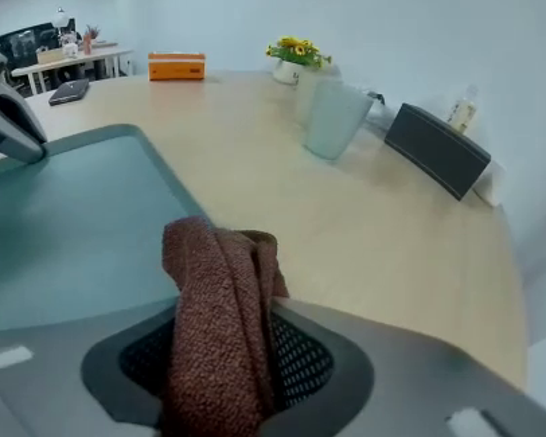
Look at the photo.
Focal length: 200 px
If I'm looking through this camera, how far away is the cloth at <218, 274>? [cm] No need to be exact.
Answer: Roughly 8 centimeters
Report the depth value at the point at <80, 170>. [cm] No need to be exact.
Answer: Roughly 15 centimeters
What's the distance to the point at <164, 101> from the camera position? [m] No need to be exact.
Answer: Roughly 0.32 meters
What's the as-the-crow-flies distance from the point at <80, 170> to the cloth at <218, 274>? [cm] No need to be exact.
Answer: Roughly 21 centimeters
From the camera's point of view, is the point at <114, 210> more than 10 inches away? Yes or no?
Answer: No
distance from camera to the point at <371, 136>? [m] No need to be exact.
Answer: Roughly 0.43 meters
